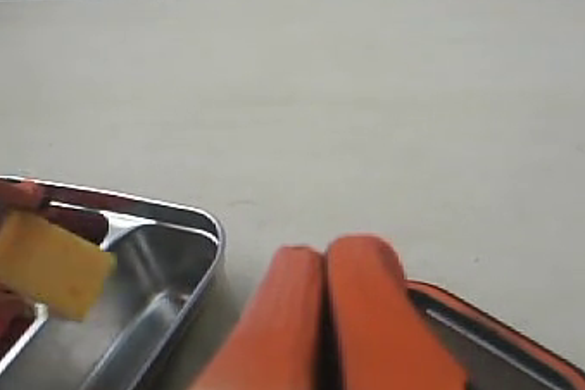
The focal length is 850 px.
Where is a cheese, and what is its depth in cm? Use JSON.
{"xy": [45, 264], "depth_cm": 42.0}
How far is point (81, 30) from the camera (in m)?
0.856
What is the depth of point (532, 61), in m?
0.618
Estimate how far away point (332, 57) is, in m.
0.692
